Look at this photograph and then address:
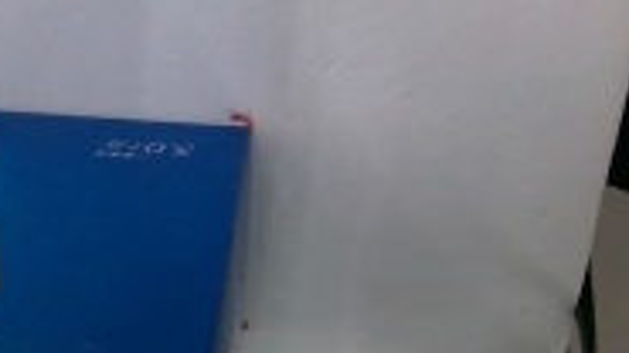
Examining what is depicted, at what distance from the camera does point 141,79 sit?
278 millimetres

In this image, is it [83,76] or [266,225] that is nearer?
[83,76]

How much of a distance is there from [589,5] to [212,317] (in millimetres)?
183

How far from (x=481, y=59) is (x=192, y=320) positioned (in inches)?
6.24

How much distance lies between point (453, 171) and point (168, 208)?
125 mm

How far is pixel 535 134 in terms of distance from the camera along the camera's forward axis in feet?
0.953

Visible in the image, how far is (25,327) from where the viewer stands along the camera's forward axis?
16.6 centimetres

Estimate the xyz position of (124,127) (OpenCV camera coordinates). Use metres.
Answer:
(-0.073, -0.019, 0.275)

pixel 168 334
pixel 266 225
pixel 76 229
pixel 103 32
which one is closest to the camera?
pixel 168 334

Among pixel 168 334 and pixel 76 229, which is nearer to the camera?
pixel 168 334

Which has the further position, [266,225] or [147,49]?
[266,225]

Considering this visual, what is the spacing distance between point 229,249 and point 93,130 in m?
0.096

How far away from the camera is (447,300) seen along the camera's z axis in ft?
1.049

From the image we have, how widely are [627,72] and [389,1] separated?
94 mm

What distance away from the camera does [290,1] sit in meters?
0.267

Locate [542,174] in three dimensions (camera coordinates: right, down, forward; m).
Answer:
(0.089, -0.001, 0.297)

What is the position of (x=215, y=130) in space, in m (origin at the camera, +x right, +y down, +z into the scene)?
(-0.038, -0.018, 0.280)

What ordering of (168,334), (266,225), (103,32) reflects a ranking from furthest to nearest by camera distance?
(266,225)
(103,32)
(168,334)

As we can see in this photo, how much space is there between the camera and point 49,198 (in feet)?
0.724

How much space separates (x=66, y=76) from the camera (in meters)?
0.276

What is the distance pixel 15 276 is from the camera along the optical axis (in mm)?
184

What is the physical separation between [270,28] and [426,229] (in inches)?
4.09

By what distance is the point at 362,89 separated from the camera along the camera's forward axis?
282mm
